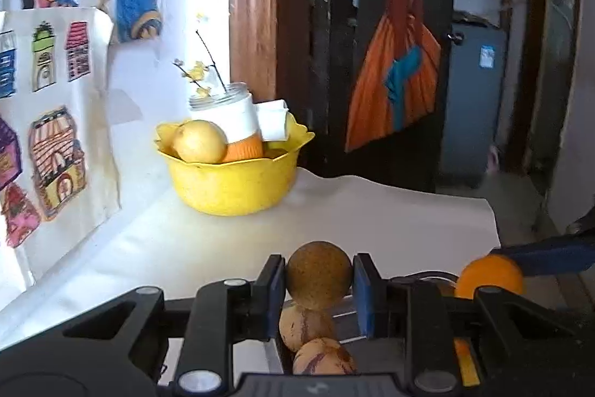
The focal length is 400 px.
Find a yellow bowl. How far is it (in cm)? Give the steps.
Location: (237, 188)
Edges: (169, 172), (297, 163)
Size in the image = sqrt((297 - 169)^2 + (172 - 163)^2) = 128 px
Physical size ≈ 16.4 cm
Depth = focal length * physical size / size in the image = 400 * 16.4 / 128 = 51.2 cm
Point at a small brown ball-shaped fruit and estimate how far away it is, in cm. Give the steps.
Location: (318, 266)
Edges: (319, 241), (319, 309)
Size in the image = 309 - 241 = 68 px
Physical size ≈ 2.6 cm
Depth = focal length * physical size / size in the image = 400 * 2.6 / 68 = 15.3 cm
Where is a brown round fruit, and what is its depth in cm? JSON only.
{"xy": [318, 357], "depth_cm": 26.6}
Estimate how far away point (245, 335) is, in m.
0.10
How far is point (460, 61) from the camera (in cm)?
170.8
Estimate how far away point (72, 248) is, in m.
0.38
